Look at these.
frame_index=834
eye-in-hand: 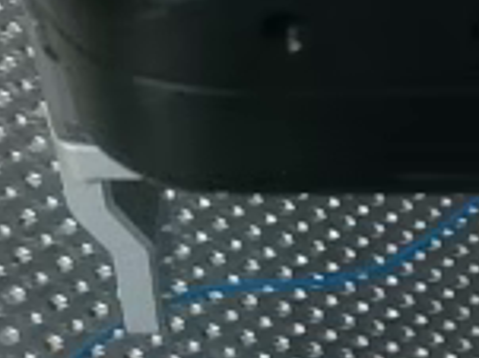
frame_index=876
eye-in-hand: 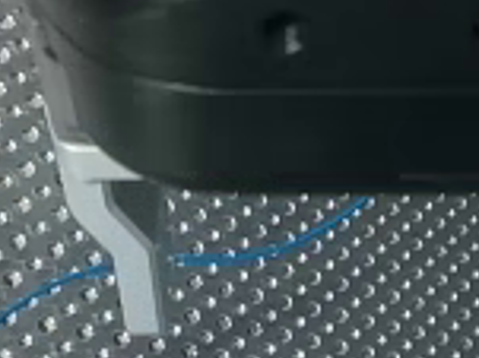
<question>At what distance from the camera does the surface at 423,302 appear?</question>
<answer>Approximately 60.7 cm.</answer>
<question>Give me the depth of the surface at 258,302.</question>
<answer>Roughly 54.3 cm.</answer>
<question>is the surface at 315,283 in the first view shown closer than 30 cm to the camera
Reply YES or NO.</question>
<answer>NO</answer>
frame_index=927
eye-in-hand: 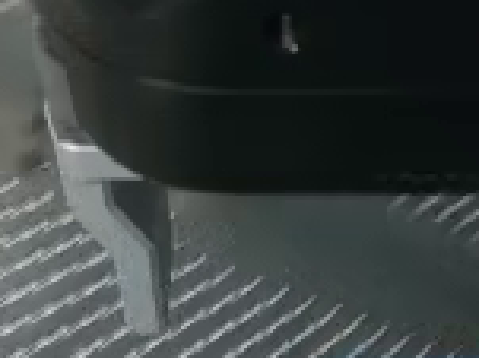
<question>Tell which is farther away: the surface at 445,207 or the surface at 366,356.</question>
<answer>The surface at 445,207 is the more distant one.</answer>
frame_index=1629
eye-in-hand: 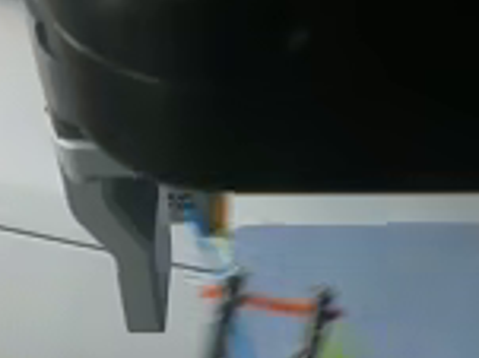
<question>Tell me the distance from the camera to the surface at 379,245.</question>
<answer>Its depth is about 109.3 cm.</answer>
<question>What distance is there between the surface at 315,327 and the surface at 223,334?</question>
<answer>The distance is about 2.6 cm.</answer>
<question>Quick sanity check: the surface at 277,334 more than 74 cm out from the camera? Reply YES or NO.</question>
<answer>YES</answer>
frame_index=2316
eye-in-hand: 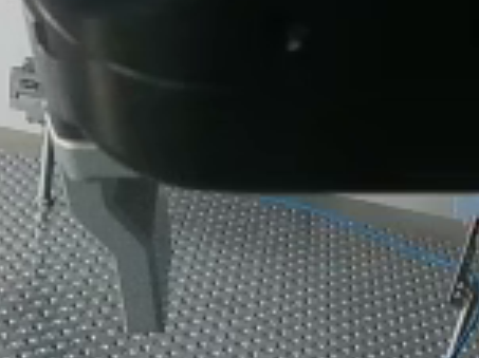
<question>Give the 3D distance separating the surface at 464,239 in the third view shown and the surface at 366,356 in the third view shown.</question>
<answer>Looks like 18.5 cm.</answer>
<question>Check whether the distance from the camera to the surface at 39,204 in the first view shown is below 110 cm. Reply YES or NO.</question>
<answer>YES</answer>
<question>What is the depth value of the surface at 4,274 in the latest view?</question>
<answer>75.9 cm or so.</answer>
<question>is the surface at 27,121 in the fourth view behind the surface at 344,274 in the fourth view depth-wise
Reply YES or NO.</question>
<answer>YES</answer>
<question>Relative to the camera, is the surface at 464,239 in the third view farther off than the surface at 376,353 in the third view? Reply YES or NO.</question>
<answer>YES</answer>
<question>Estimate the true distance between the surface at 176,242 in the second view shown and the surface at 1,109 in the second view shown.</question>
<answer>Close to 11.5 cm.</answer>
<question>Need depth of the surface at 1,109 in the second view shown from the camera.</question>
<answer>It's roughly 50.7 cm from the lens.</answer>
